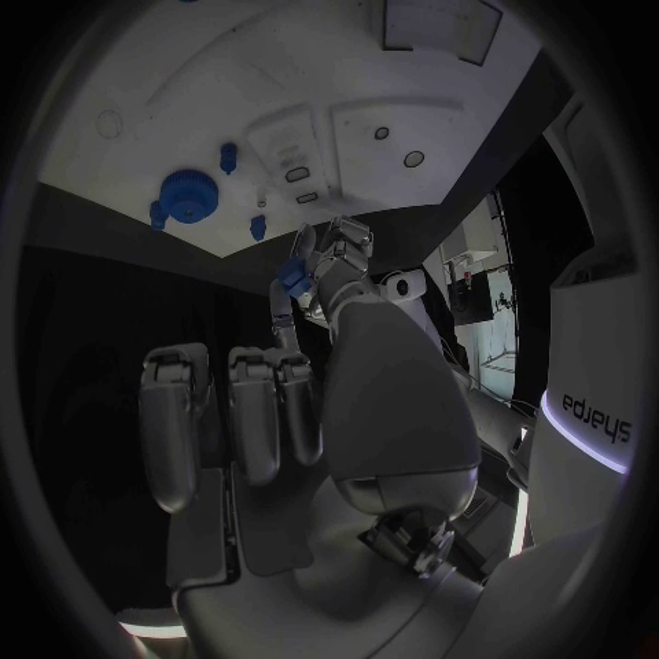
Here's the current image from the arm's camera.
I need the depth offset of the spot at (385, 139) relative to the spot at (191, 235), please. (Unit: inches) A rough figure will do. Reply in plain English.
-3 in, approximately.
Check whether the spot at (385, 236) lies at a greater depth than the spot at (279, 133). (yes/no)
Yes
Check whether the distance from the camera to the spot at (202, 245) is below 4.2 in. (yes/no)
No
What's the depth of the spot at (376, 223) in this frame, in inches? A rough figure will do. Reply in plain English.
Depth: 12 in.
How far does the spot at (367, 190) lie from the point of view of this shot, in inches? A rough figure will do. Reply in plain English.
The depth is 8 in.
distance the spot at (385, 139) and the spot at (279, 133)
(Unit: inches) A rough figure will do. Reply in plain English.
About 4 in.
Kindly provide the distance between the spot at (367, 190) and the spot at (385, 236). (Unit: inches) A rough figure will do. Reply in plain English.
roughly 7 in
